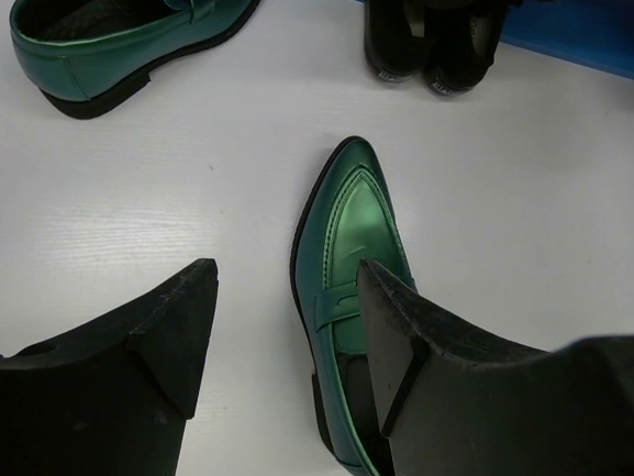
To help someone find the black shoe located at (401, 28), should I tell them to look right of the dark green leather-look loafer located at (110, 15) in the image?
yes
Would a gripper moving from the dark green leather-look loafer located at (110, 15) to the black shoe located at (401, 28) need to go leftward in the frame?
no
